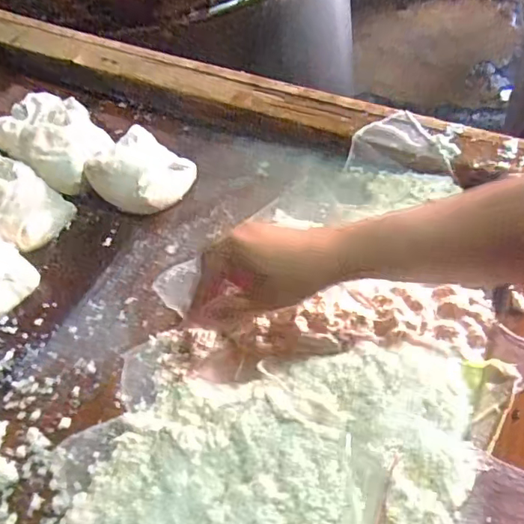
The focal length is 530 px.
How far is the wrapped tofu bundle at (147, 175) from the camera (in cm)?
51.9
